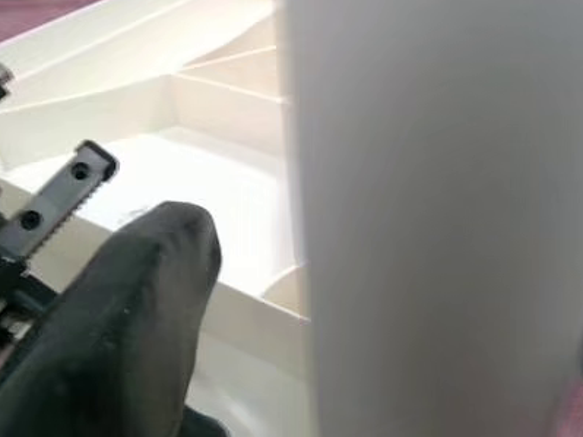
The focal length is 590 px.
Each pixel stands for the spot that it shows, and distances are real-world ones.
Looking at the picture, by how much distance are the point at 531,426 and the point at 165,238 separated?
0.173 ft

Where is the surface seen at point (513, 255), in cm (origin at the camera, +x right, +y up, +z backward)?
(2.3, -0.4, -6.1)

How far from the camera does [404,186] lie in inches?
2.42

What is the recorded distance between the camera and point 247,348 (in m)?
0.211

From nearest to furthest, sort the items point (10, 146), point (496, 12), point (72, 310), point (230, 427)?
point (496, 12)
point (72, 310)
point (230, 427)
point (10, 146)

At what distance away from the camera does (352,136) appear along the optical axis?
61mm

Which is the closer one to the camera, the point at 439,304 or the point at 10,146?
the point at 439,304

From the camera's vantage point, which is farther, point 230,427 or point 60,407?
point 230,427

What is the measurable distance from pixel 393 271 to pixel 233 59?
32.2 centimetres

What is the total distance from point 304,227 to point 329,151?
0.038 ft

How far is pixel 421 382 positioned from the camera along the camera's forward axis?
0.070 metres

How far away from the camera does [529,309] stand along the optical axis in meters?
0.062

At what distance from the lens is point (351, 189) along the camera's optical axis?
65 millimetres

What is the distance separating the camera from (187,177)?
31.2 centimetres

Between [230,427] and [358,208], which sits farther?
[230,427]

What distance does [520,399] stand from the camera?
0.227 ft

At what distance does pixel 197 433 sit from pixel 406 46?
146 mm

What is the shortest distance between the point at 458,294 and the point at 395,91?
0.91 inches

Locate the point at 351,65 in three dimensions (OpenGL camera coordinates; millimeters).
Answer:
(6, 15, -57)

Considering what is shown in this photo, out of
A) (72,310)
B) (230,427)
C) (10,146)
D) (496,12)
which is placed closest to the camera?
(496,12)

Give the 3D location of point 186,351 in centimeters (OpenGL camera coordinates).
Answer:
(-1.4, -1.8, -8.2)

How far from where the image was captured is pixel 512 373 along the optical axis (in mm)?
66
